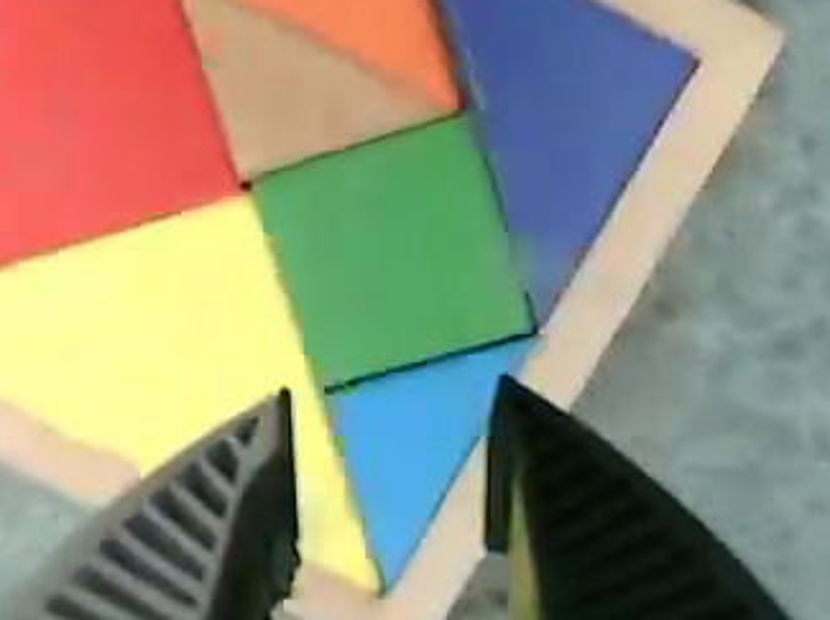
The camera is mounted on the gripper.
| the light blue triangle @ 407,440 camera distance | 0.171 m |
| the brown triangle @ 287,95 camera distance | 0.163 m |
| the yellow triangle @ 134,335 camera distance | 0.171 m |
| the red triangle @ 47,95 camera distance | 0.164 m |
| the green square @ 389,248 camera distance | 0.167 m |
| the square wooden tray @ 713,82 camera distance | 0.161 m |
